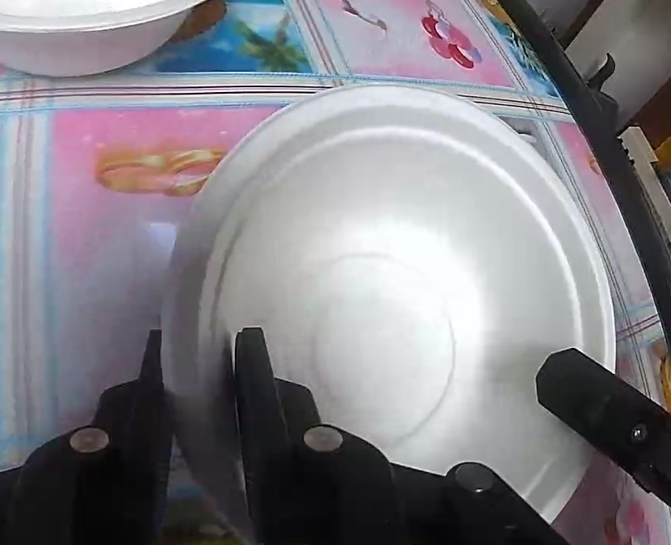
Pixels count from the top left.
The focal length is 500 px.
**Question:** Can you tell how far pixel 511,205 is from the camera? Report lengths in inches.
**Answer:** 6.0 inches.

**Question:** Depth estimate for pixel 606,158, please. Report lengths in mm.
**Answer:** 304 millimeters.

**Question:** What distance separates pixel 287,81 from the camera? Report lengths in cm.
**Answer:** 22.2 centimeters.

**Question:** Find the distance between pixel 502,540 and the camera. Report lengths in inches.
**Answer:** 2.5 inches.

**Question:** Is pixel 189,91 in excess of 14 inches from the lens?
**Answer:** No.

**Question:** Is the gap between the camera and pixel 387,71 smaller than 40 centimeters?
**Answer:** Yes.

